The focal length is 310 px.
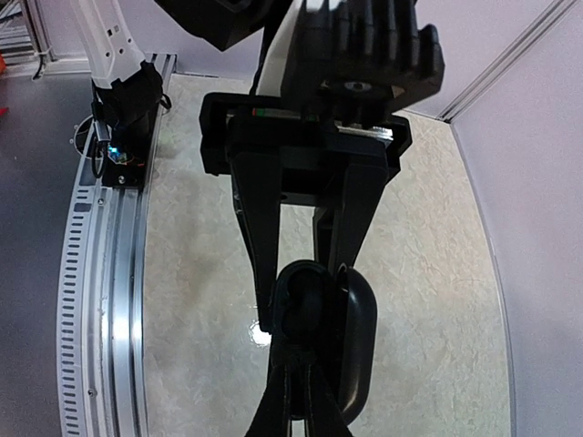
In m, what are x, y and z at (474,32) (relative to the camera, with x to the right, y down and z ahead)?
(0.401, -0.409, 0.522)

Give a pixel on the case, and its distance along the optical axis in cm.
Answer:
(319, 319), 11.2 cm

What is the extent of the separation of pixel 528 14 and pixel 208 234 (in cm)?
80.7

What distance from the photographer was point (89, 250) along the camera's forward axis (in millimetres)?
377

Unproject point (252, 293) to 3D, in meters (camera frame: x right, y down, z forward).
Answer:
(-0.057, 0.109, 0.432)

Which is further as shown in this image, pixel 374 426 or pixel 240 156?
pixel 374 426

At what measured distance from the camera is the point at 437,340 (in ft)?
1.622

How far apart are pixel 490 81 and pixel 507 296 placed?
53.3 centimetres

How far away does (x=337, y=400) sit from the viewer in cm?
9.0

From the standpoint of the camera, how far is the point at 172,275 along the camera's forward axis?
1.333ft

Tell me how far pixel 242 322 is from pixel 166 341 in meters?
0.110

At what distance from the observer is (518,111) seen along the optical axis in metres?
0.567

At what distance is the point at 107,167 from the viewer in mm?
417

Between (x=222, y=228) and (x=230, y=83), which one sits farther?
(x=230, y=83)

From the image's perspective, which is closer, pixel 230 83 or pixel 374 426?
pixel 374 426

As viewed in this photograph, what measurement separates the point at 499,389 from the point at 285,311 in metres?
0.676

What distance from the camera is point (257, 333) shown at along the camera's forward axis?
412mm

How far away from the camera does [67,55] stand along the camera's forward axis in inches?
18.47
